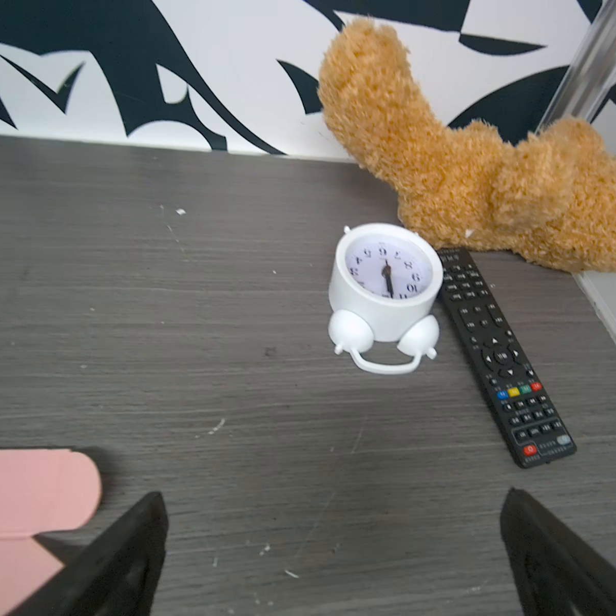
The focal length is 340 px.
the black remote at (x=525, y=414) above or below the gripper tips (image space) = above
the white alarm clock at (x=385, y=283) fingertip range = 8.0 inches
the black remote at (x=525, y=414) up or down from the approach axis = down
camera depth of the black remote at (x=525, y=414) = 9.5 inches
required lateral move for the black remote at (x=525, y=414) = right
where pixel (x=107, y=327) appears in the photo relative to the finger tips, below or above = above
